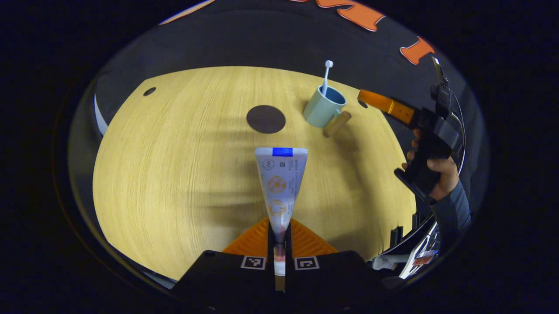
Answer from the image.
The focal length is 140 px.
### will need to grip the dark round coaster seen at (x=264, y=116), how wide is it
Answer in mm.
about 91 mm

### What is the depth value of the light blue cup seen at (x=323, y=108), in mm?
about 283 mm

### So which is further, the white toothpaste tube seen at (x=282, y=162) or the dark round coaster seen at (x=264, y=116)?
the dark round coaster

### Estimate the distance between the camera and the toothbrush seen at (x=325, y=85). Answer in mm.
about 271 mm

